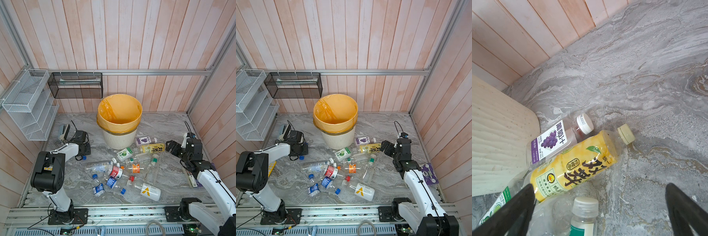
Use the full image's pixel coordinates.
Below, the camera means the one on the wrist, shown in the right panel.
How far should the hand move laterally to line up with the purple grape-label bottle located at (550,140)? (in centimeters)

Left by 9.9 cm.

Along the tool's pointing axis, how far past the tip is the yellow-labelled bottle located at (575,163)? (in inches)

3.8 in.

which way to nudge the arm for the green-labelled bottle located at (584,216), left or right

Left.

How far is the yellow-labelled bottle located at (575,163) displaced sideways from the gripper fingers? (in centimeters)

Left by 3.6 cm.

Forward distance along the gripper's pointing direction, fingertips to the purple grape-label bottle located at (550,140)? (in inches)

6.5 in.

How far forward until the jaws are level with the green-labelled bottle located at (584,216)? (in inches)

1.9 in.

